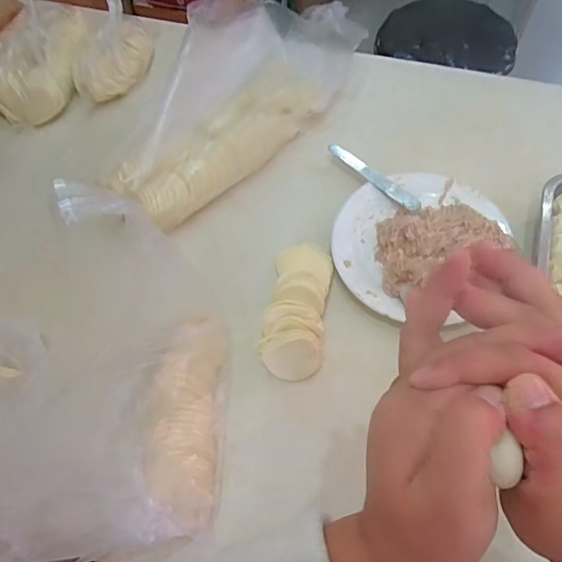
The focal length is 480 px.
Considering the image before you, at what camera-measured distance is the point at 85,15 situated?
33.03 inches

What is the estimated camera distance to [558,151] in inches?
27.64

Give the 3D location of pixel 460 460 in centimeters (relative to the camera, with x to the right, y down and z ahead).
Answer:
(6.8, 6.8, 17.3)

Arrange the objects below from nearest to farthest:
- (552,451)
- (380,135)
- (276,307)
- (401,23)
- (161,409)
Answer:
1. (552,451)
2. (161,409)
3. (276,307)
4. (380,135)
5. (401,23)

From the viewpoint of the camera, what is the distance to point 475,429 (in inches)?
6.89

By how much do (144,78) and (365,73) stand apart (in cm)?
36.0

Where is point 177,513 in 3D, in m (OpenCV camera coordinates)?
(-0.098, 0.219, 0.437)

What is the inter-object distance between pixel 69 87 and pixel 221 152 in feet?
0.99

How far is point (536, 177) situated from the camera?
67.2 cm

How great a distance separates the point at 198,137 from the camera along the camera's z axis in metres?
0.65

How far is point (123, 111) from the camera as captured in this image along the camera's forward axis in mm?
755

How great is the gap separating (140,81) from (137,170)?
25.2 centimetres

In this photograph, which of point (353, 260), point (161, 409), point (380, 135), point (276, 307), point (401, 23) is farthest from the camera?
point (401, 23)

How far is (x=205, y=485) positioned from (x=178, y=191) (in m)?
0.37

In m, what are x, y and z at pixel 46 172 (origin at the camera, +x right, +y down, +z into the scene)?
(-0.333, -0.153, 0.700)

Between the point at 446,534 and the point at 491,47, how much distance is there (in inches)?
44.96

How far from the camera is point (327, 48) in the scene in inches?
27.84

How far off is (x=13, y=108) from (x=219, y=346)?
519mm

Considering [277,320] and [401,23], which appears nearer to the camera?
[277,320]

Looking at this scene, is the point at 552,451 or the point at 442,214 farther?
the point at 442,214

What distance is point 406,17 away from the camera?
111.6 cm

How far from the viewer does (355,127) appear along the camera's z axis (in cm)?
74.0

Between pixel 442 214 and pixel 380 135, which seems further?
pixel 380 135
